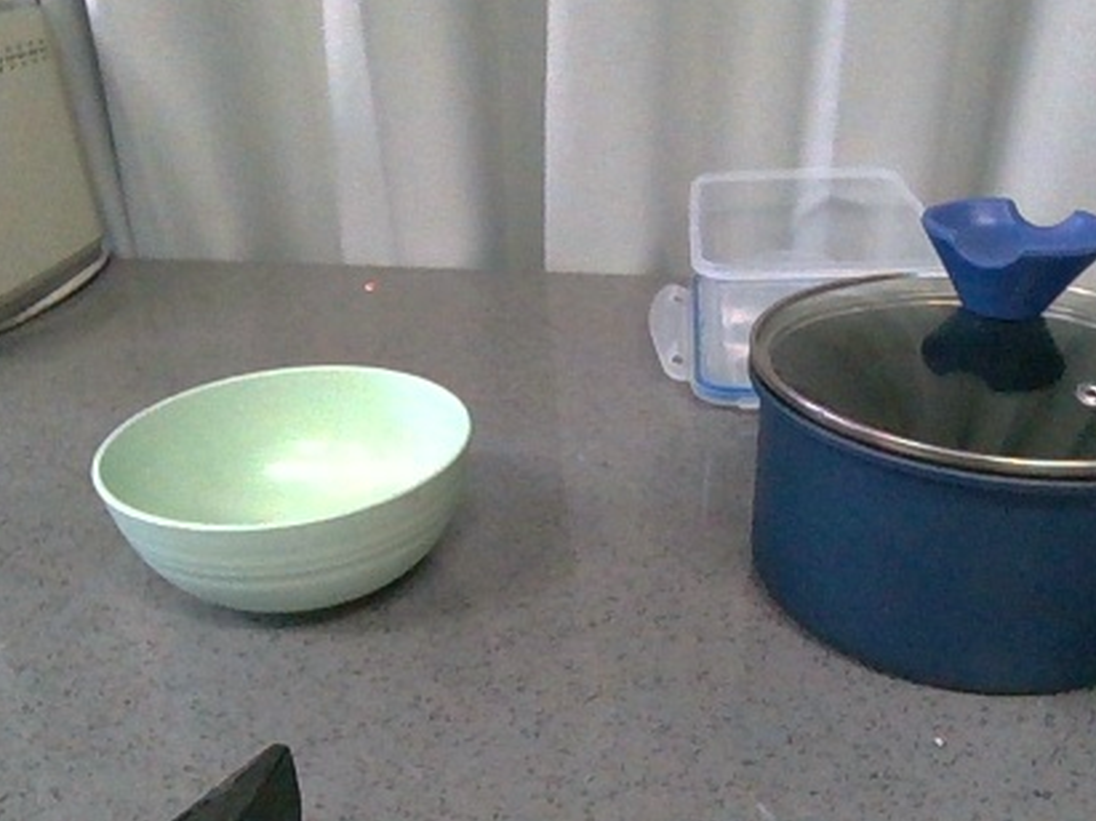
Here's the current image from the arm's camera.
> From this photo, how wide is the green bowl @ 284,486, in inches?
Best guess: 4.7 inches.
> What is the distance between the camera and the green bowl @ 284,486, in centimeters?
It's about 43.2 centimeters away.
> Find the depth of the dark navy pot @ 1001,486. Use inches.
It's 11.6 inches away.
